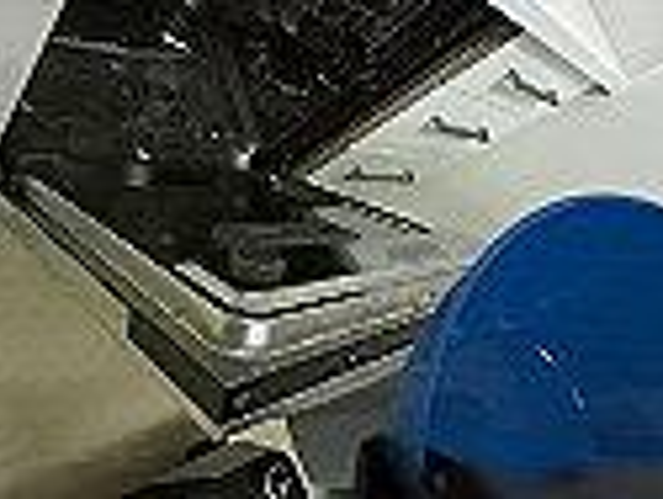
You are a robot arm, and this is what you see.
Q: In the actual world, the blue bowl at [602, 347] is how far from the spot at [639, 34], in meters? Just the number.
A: 1.201
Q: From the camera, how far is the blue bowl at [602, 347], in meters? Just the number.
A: 0.230
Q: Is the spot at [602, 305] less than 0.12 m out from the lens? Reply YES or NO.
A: NO
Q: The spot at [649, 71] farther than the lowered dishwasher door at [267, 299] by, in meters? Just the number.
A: 0.714
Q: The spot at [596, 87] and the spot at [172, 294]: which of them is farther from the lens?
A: spot at [596, 87]
